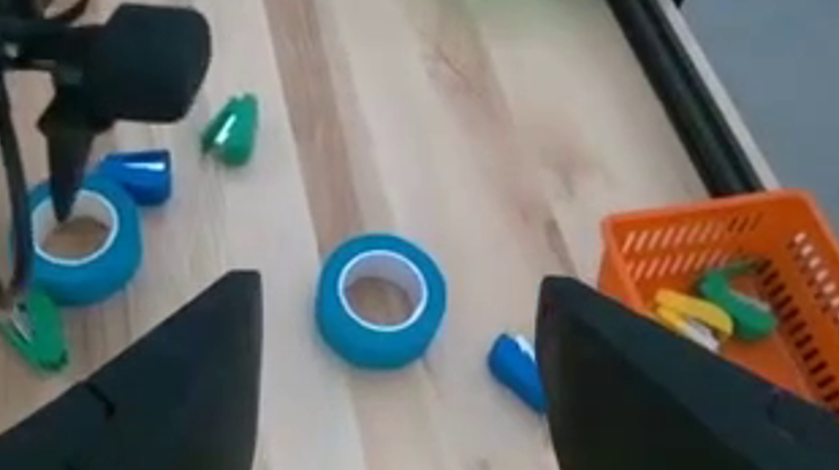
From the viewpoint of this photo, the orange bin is forty-two centimetres away.
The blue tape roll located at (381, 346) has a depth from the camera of forty-one centimetres.
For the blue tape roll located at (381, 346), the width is six centimetres.
